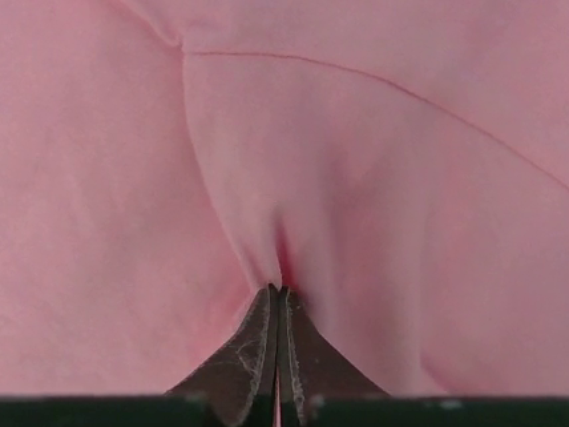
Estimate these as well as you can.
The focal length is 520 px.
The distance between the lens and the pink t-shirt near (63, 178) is 5.9 inches.
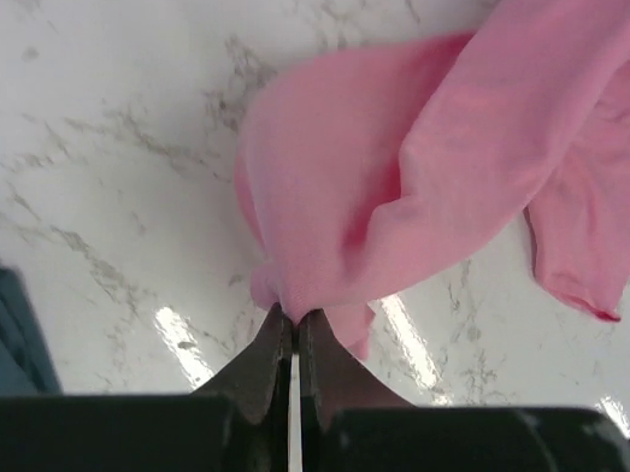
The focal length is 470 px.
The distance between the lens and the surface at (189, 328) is 14.4 inches.
